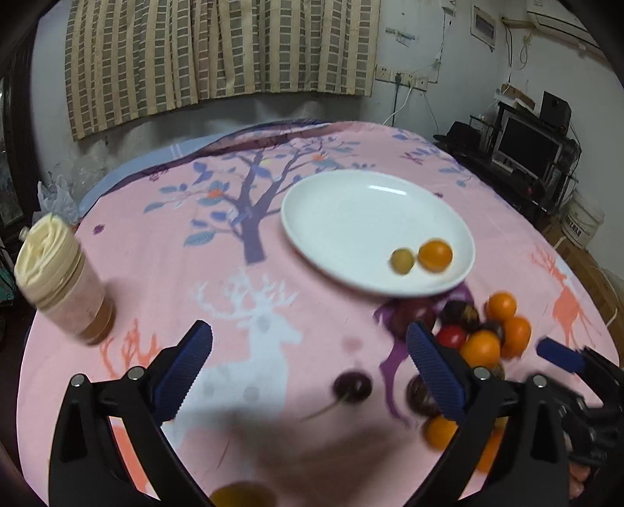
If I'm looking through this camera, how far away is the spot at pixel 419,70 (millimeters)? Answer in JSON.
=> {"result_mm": 906}
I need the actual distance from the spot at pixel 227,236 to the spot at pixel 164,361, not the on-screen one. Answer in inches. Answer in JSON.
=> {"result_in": 9.3}
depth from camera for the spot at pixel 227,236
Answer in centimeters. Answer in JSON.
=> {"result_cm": 29.4}
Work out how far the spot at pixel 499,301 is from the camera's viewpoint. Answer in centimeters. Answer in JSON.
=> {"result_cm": 19.9}
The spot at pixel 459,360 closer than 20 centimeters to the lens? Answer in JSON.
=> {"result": true}
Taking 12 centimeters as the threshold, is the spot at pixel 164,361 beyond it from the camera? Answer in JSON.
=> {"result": false}
